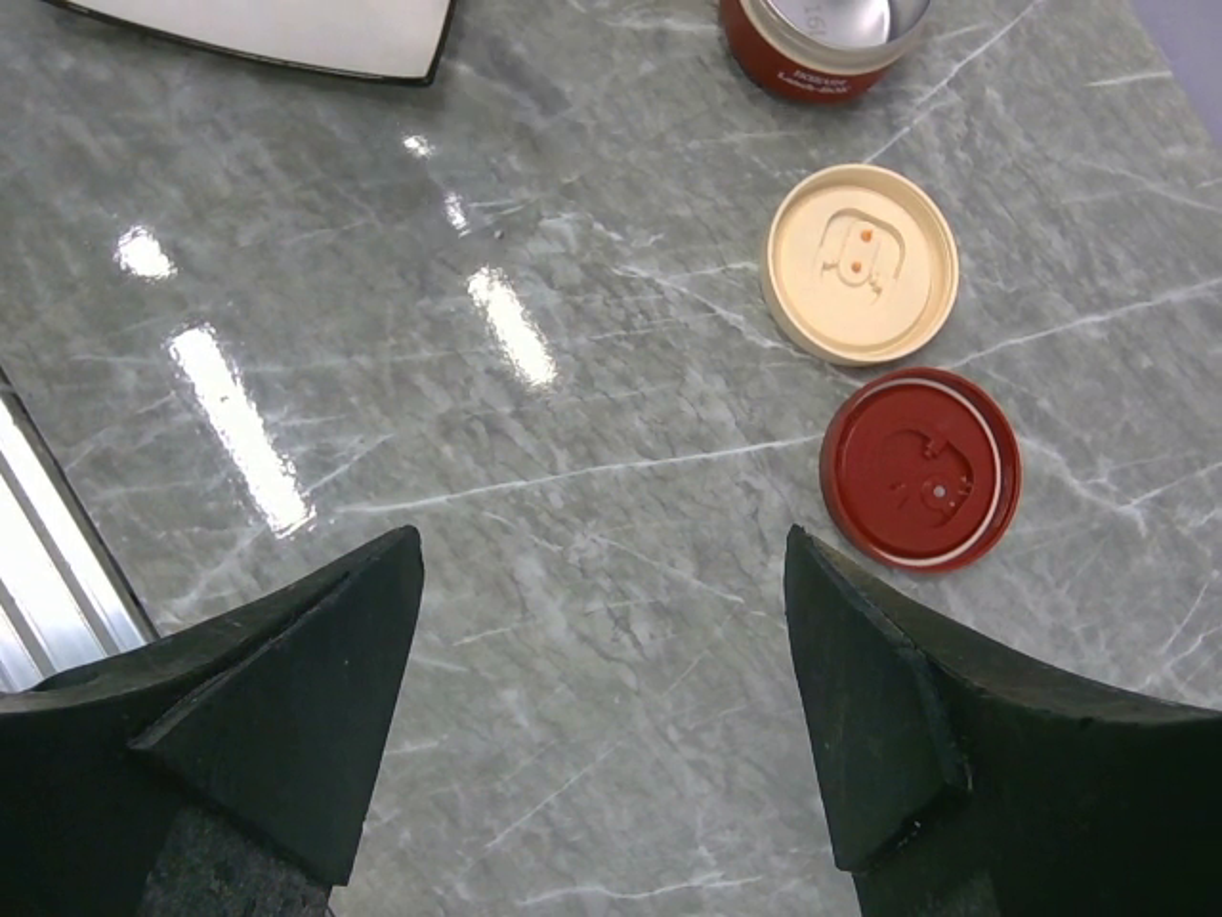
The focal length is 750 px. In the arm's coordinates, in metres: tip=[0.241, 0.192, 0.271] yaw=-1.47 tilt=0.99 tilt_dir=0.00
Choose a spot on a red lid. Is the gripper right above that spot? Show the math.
Red lid: at (919, 463)
Going straight down, the gripper lands at: (552, 540)
Gap right in the image: about 0.214 m
Gap up in the image: about 0.045 m
Image right, in the arm's axes = (cos(yaw), sin(yaw)) = (cos(-1.47), sin(-1.47)) = (0.101, -0.995)
Image up, in the arm's axes = (-sin(yaw), cos(yaw)) = (0.995, 0.101)
Move = gap right * image right + gap up * image up = 0.214 * (0.101, -0.995) + 0.045 * (0.995, 0.101) = (0.066, -0.208) m
Goal = tip + move = (0.241, 0.192) + (0.066, -0.208) = (0.307, -0.016) m
Length of the move = sqrt(0.066^2 + (-0.208)^2) = 0.218 m
Lined up (within 0.02 m)? 0.218 >= 0.02, so no
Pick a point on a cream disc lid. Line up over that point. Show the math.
Cream disc lid: at (860, 276)
Going straight down, the gripper lands at: (552, 540)
Gap right in the image: about 0.180 m
Gap up in the image: about 0.156 m
Image right, in the arm's axes = (cos(yaw), sin(yaw)) = (cos(-1.47), sin(-1.47)) = (0.101, -0.995)
Image up, in the arm's axes = (-sin(yaw), cos(yaw)) = (0.995, 0.101)
Move = gap right * image right + gap up * image up = 0.180 * (0.101, -0.995) + 0.156 * (0.995, 0.101) = (0.173, -0.163) m
Goal = tip + move = (0.241, 0.192) + (0.173, -0.163) = (0.414, 0.029) m
Length of the move = sqrt(0.173^2 + (-0.163)^2) = 0.238 m
Lined up before the move (within 0.02 m)? 0.238 >= 0.02, so no
